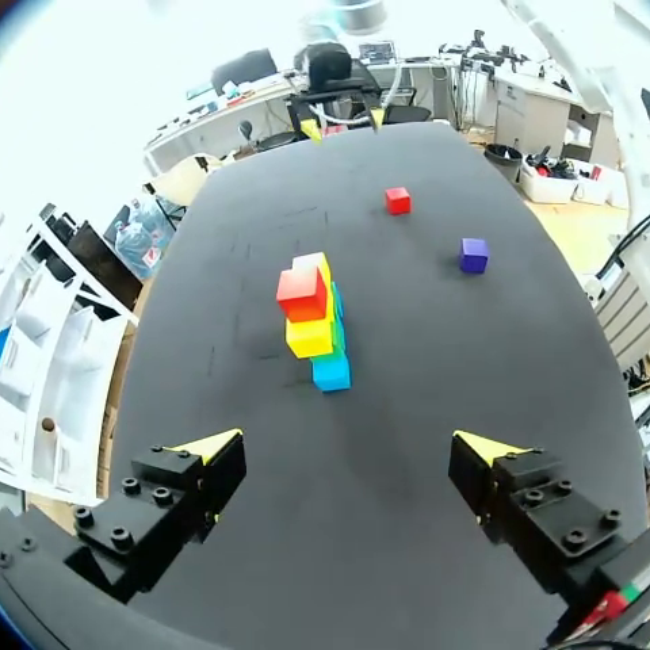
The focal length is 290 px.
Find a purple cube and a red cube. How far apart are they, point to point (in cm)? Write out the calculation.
Purple cube: at (473, 249), depth ≈ 30.6 cm
Red cube: at (301, 294), depth ≈ 20.0 cm
Gap in the image plane ≈ 19.6 cm
Depth gap = 30.6 − 20.0 = 10.6 cm
Total distance = √(gap in the image plane² + depth gap²) = √(19.6² + 10.6²) = 22.3 cm
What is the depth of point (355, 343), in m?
0.308
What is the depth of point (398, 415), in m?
0.260
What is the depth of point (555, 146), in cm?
126.2
